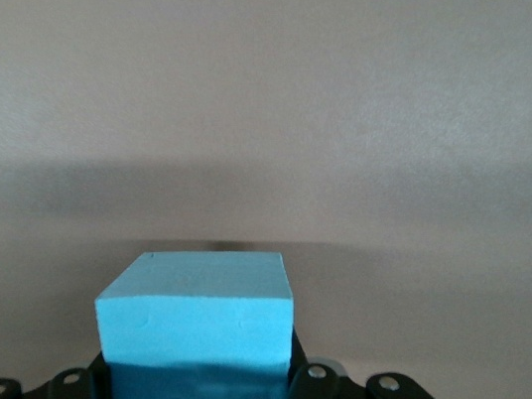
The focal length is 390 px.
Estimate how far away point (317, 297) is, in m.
0.213
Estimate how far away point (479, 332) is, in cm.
20.7
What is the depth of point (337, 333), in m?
0.214
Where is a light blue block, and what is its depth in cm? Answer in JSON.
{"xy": [196, 324], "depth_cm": 11.1}
